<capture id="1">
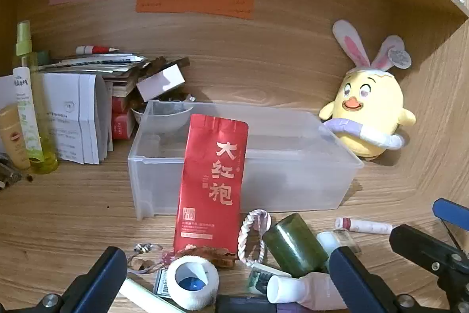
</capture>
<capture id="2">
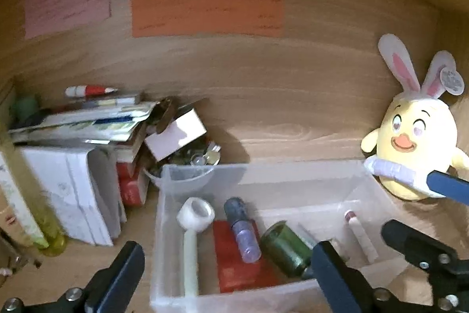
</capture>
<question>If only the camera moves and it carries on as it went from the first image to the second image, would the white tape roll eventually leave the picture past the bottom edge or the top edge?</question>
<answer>the top edge</answer>
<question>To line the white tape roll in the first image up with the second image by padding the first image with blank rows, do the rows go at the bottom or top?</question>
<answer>bottom</answer>
